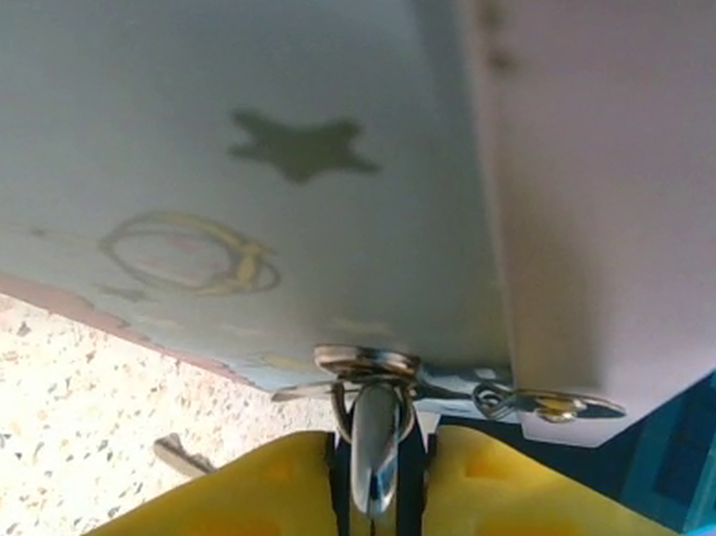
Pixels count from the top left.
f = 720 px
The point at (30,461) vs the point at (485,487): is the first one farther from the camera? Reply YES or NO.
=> YES.
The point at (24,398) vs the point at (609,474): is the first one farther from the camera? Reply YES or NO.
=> NO.
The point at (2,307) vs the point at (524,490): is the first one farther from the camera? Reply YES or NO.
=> YES.
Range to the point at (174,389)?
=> Around 202 millimetres.
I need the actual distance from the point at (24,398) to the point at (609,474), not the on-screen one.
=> Around 626 millimetres.
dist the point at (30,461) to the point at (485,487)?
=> Around 116 millimetres.
